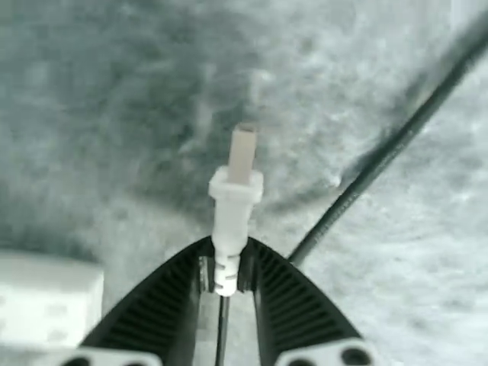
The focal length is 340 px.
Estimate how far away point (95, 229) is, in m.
0.13
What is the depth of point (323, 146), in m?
0.12
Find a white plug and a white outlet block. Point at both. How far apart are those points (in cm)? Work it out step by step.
White plug: at (236, 184), depth ~ 10.0 cm
White outlet block: at (49, 293), depth ~ 12.1 cm
Difference in the image plane ~ 7.7 cm
Depth difference = 12.1 - 10.0 = 2.1 cm
Distance = sqrt(difference in the image plane**2 + depth difference**2) = sqrt(7.7**2 + 2.1**2) = 8.0 cm
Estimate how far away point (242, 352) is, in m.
0.15
